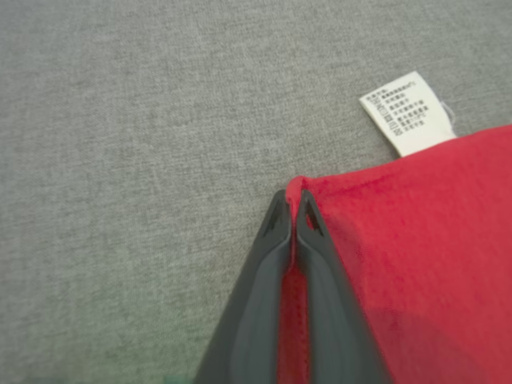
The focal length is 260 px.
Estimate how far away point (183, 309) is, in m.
0.081
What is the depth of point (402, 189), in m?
0.093
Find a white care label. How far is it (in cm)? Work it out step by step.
Location: (407, 114)
Edges: (392, 81), (425, 148)
Apparent size = √((425 − 392)² + (148 − 81)²) = 75 px
Real size ≈ 2.9 cm
Distance from the camera = focal length × real size ÷ apparent size = 260 × 2.9 ÷ 75 = 10.1 cm
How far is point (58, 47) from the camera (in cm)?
10.8
